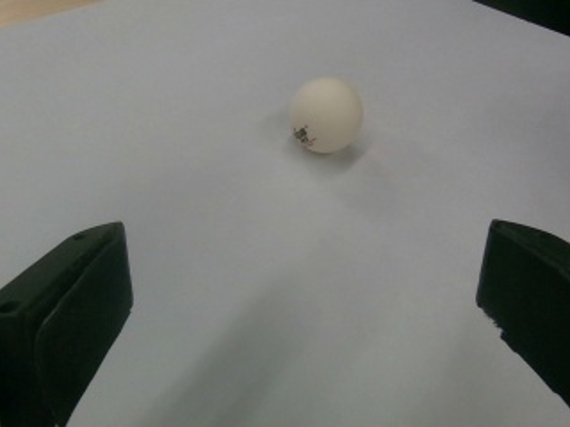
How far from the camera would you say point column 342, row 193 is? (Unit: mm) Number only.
205

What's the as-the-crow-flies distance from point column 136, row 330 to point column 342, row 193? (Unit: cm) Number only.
11.9

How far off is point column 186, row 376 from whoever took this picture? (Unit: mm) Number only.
138

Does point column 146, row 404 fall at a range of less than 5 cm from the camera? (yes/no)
No

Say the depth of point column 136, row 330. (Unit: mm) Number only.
146

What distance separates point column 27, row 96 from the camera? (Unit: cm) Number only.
22.0

